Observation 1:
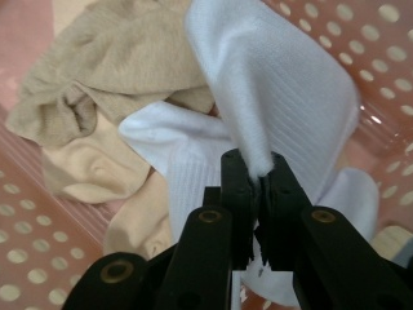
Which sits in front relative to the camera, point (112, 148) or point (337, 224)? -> point (337, 224)
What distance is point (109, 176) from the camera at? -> 190 millimetres
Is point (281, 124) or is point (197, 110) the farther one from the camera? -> point (197, 110)
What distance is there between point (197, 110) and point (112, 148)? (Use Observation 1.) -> 61 millimetres
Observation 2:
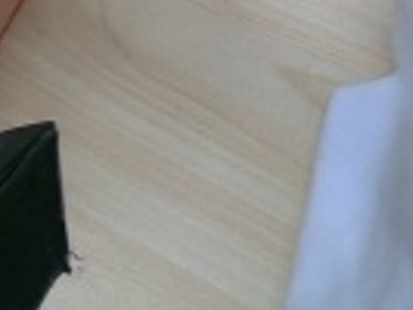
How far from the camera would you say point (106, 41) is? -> 227 millimetres
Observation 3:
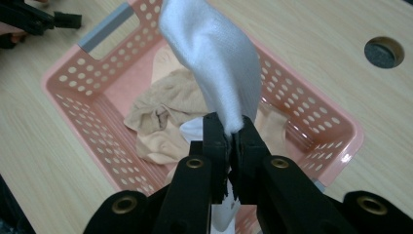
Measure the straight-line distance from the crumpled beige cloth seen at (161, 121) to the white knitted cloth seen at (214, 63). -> 205 millimetres
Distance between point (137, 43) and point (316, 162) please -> 274 millimetres
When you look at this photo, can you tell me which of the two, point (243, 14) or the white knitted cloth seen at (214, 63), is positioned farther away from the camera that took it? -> point (243, 14)
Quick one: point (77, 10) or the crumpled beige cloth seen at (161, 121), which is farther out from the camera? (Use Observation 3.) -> point (77, 10)
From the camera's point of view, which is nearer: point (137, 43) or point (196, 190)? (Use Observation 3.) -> point (196, 190)
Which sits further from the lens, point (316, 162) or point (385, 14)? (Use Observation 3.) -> point (385, 14)
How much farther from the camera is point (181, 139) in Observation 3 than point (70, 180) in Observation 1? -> 89 millimetres
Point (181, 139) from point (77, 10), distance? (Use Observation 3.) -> 310 millimetres
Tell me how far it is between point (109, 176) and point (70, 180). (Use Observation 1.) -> 27 millimetres
